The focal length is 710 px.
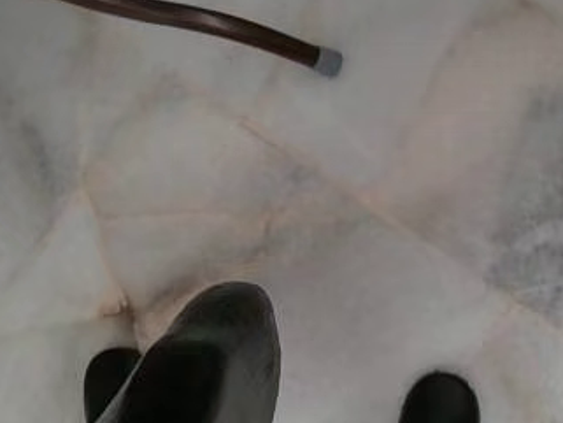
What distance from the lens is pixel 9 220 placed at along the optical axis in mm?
772

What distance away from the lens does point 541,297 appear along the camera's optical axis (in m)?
0.624

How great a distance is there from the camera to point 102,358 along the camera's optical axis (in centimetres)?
71.2

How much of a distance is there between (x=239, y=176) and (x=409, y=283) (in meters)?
0.200

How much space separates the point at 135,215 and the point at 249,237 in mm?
122

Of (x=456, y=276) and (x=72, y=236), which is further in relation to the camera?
(x=72, y=236)

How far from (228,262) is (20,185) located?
0.800 feet

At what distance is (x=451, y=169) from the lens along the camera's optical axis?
2.186 ft

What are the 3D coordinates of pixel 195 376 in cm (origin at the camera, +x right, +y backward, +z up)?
(-0.8, -7.1, -1.6)

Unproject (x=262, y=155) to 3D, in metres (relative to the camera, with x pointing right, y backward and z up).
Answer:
(-0.018, -0.715, 0.055)

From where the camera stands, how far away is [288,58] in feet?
2.227

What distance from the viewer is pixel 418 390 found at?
633mm

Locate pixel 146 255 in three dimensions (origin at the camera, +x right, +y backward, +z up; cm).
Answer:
(-13.2, -72.6, -4.4)

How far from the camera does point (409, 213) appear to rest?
0.669 m

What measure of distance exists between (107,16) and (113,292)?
0.968 ft

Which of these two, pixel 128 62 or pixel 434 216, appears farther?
pixel 128 62

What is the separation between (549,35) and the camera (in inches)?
26.27

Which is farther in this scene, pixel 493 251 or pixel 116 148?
pixel 116 148

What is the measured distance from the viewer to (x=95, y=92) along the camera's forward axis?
0.773m

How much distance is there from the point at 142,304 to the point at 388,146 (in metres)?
0.287

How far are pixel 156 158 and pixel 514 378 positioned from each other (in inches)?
16.19
